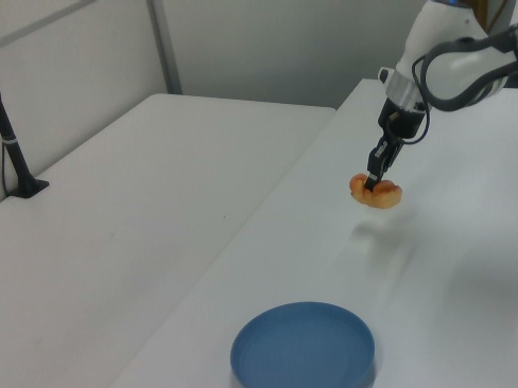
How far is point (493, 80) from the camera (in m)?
0.955
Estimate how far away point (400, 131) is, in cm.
115.0
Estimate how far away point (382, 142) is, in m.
1.167
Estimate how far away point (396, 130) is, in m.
1.149
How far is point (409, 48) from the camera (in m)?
1.082
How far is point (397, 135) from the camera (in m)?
1.153
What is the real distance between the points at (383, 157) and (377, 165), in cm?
2.7
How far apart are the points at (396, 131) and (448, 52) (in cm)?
20.9
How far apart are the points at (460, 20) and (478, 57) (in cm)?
12.6
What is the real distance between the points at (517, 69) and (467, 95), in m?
0.081
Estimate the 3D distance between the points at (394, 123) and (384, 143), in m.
0.042
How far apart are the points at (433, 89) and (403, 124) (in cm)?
15.9
